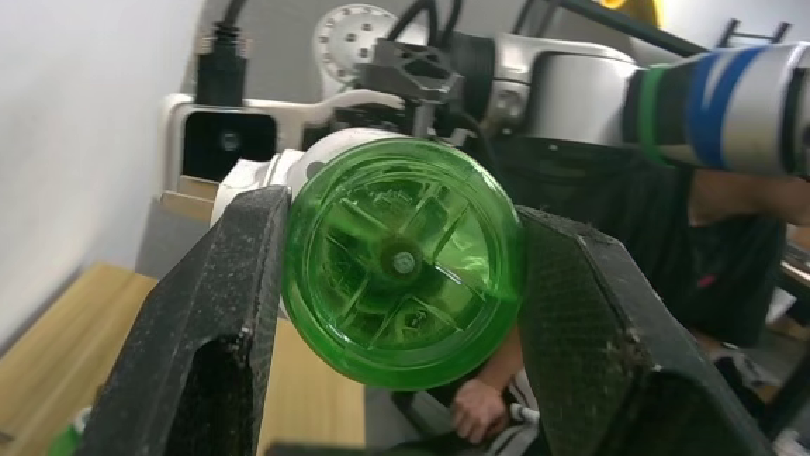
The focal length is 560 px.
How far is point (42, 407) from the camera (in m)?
0.38
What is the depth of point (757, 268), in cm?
96.0
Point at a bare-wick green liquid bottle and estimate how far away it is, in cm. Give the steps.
Position in the image: (402, 289)
Opposite edges: (392, 387), (417, 139)
Apparent span = sqrt((417 - 392)^2 + (387 - 139)^2) = 249 px
Physical span ≈ 4.4 cm
Distance = focal length * physical span / apparent span = 560 * 4.4 / 249 = 9.9 cm
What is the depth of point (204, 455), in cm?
6.2
